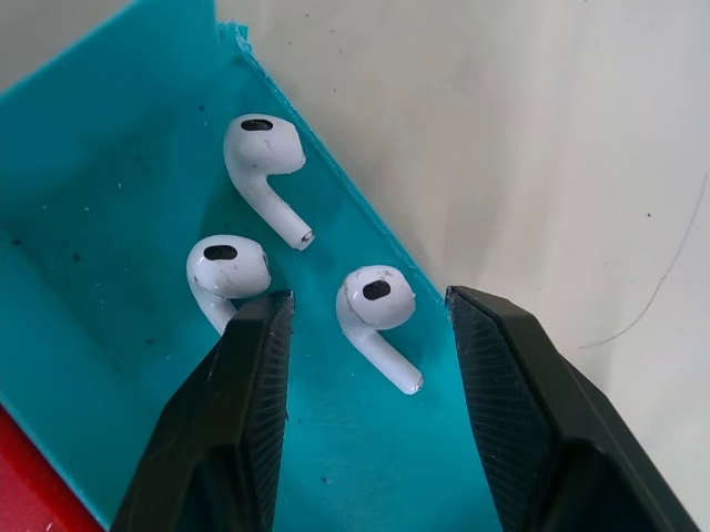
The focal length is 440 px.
**Tell me if the spot at pixel 549,73 is nearer to the camera than 0.2 m.**
Yep.

**Tell me if the blue tray at pixel 100,255 is nearer to the camera than 0.2 m.**
Yep.

**Tell me if the spot at pixel 589,54 is nearer to the camera than 0.2 m.**
Yep.

**Tell me if the spot at pixel 388,188 is nearer to the camera than 0.06 m.**
Nope.

**Tell me if the spot at pixel 336,163 is nearer to the camera than 0.083 m.**
Nope.

**Tell me if the spot at pixel 253,382 is nearer to the camera than 0.14 m.**
Yep.

**How far off is the blue tray at pixel 100,255 from the spot at pixel 225,397?**
Approximately 0.064 m.

